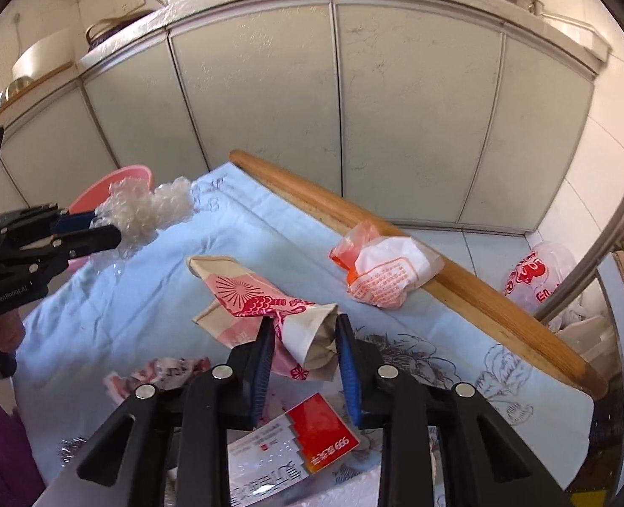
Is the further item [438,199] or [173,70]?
[438,199]

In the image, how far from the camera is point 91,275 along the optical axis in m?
0.223

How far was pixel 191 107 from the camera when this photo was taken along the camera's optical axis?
567 mm

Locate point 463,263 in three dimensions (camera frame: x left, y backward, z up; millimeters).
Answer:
(-508, -768, -32)

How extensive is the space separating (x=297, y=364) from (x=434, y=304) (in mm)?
119

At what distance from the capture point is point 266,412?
0.478 feet

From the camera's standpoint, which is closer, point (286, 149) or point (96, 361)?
point (96, 361)

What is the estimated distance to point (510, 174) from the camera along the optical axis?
1.956ft

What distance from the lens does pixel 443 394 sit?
70 mm

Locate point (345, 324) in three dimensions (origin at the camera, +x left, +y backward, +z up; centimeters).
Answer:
(-1.5, -10.9, -3.0)

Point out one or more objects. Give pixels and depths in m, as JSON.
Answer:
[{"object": "red-and-white paper bag", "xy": [260, 310], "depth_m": 0.121}]

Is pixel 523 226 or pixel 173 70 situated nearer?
pixel 173 70

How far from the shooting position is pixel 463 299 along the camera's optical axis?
0.585ft

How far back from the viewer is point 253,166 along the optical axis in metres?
0.305

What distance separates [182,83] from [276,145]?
0.317 meters

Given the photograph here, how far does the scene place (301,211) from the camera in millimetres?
254

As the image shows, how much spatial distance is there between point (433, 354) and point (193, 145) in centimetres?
76.8

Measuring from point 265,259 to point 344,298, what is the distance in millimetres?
76
